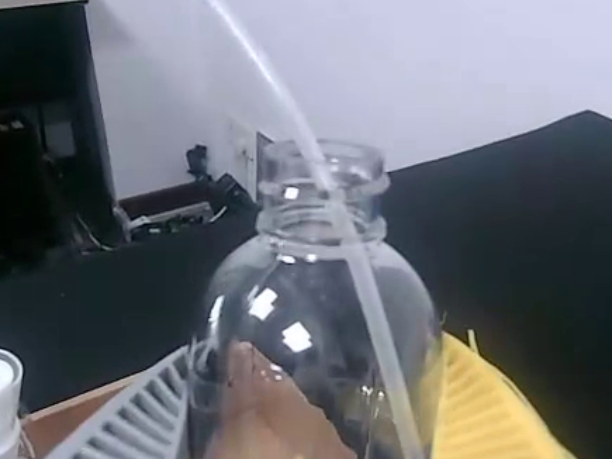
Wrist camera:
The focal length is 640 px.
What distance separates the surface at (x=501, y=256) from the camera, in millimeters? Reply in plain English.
From the lens, the surface at (x=501, y=256) is about 516 millimeters away.

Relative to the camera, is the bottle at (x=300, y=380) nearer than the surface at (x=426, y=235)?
Yes.

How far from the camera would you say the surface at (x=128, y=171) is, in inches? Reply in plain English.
From the lens, the surface at (x=128, y=171) is about 75 inches away.

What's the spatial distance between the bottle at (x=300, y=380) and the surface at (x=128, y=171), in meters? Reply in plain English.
Straight-line distance, the bottle at (x=300, y=380) to the surface at (x=128, y=171): 1.89 meters.

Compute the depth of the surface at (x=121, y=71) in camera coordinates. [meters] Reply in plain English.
The distance from the camera to the surface at (x=121, y=71) is 1.72 meters.

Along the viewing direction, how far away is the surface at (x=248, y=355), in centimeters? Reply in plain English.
Along the camera's viewing axis, the surface at (x=248, y=355) is 10 centimeters out.

